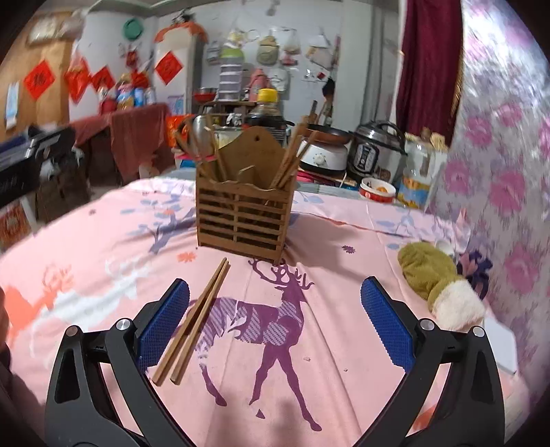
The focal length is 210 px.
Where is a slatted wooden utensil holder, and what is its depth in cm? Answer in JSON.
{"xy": [243, 216], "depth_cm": 30.6}
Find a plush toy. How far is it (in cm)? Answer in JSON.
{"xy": [440, 275], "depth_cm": 23.6}
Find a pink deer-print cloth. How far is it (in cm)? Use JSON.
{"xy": [291, 363], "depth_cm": 17.3}
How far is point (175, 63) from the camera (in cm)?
171.2
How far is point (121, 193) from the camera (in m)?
0.50
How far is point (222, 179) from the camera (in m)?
0.34
